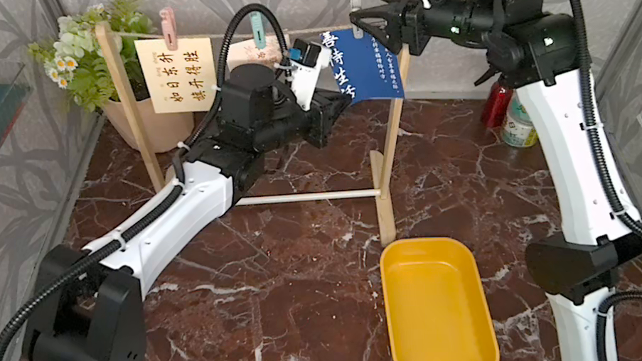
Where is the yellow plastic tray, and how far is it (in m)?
(436, 277), 0.945 m
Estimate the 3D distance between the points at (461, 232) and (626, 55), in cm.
54.9
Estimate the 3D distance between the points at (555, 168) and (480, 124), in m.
0.643
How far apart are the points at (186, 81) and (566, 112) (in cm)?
50.5
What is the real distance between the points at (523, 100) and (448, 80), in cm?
69.6
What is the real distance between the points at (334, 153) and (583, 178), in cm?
64.4
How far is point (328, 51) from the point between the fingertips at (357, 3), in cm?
7.6
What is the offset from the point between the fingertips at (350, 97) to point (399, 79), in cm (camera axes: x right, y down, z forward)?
7.1, -2.2, -3.6
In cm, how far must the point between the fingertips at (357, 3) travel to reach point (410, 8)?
9.6
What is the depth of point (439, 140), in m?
1.155
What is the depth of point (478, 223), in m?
1.017
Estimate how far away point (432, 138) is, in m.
1.156
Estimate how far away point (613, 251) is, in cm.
52.8
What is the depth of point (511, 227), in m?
1.014
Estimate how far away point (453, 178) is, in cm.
108.4
